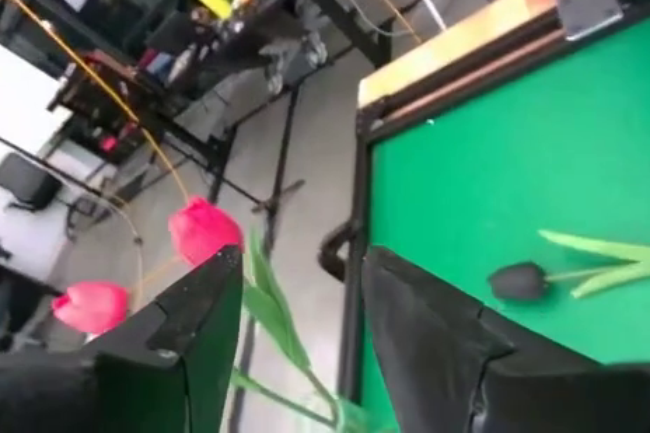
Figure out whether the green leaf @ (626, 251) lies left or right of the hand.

right

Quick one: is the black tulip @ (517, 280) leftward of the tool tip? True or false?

false

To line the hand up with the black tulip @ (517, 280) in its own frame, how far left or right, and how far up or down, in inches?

right: 8.6 inches, down: 6.5 inches

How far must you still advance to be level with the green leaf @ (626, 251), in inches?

approx. 9.1 inches

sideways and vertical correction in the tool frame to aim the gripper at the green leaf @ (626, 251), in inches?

right: 11.2 inches, down: 4.7 inches

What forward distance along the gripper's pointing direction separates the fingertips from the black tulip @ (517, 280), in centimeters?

approx. 25.9 centimeters

